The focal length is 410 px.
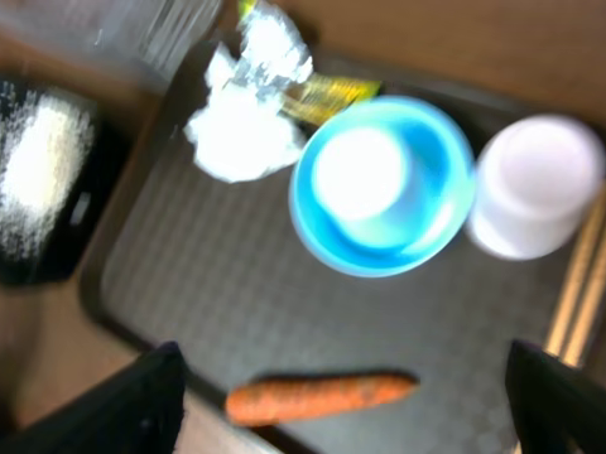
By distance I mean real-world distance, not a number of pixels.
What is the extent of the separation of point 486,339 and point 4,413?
44.1 centimetres

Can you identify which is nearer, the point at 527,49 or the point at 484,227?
the point at 484,227

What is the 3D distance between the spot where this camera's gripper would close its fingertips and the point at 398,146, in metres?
0.16

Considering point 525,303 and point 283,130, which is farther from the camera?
point 283,130

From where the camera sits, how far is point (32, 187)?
452 millimetres

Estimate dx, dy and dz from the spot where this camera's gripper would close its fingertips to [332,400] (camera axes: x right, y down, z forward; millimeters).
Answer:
(13, 83, 181)

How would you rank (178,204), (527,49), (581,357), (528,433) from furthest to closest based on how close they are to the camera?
(178,204) → (527,49) → (581,357) → (528,433)

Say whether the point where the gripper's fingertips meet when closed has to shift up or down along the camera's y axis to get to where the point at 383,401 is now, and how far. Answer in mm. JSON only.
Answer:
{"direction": "down", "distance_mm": 83}

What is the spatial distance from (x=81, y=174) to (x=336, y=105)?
0.24m

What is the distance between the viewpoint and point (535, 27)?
298mm

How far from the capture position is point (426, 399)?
0.27 metres

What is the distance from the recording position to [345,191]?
0.769 ft

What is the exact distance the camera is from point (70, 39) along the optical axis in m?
0.41

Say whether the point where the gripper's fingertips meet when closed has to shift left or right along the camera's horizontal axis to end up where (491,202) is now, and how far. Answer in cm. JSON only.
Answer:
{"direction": "right", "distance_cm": 9.7}

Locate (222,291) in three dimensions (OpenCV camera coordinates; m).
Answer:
(-0.066, 0.054, 0.347)

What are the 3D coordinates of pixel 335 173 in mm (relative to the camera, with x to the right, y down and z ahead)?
(19, -31, 238)

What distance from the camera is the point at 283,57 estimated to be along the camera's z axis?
1.146ft

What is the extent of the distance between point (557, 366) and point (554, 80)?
28.7 centimetres

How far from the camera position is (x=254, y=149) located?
351 millimetres

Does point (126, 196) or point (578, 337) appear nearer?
point (578, 337)

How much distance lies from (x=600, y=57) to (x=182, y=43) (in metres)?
0.35

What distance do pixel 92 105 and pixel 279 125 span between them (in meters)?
0.23

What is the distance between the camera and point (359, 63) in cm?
34.2

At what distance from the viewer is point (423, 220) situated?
0.27 metres

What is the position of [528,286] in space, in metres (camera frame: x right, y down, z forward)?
(0.152, 0.040, 0.263)

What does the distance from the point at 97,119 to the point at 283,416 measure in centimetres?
34.9

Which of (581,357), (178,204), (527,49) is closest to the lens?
(581,357)
